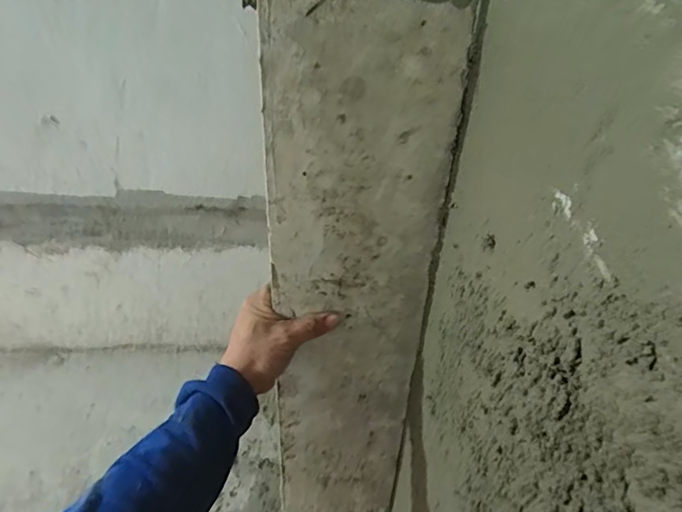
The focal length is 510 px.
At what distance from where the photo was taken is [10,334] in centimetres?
105.3

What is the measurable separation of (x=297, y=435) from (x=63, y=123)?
1.796ft

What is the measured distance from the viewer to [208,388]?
462 mm

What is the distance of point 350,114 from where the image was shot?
405 millimetres

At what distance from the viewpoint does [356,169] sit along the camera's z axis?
0.433 m

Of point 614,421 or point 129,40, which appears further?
point 129,40

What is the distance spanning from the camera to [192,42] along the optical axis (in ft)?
2.217

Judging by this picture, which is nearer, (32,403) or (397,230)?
(397,230)

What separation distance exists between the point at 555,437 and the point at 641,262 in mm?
100

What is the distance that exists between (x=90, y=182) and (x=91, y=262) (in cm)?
16.5

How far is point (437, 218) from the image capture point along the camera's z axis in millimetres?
464

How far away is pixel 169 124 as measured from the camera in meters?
0.751

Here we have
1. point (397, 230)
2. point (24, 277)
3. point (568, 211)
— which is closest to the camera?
point (568, 211)

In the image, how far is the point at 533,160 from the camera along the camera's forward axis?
0.277 metres

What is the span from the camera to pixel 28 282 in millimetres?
935

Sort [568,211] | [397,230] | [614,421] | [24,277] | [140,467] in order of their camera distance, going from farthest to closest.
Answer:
[24,277] → [397,230] → [140,467] → [568,211] → [614,421]

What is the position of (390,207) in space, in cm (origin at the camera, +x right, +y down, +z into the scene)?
(4.5, -4.2, 45.5)

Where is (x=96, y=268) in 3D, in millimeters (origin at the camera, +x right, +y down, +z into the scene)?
(-430, 24, 920)

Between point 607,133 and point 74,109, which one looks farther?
point 74,109

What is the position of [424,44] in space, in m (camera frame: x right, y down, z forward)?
(0.062, -0.154, 0.378)

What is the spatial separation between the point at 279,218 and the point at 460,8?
21.4 cm

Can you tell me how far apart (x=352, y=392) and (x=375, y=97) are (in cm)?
33.9

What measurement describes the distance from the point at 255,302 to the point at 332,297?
3.02 inches
